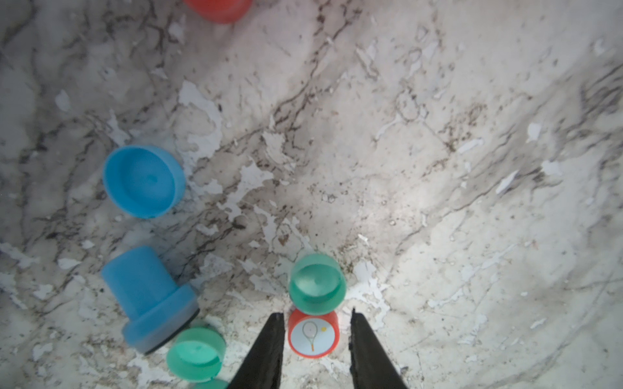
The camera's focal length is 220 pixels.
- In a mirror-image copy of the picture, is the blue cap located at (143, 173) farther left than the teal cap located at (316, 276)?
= no
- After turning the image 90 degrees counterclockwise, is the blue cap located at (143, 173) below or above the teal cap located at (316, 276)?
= below
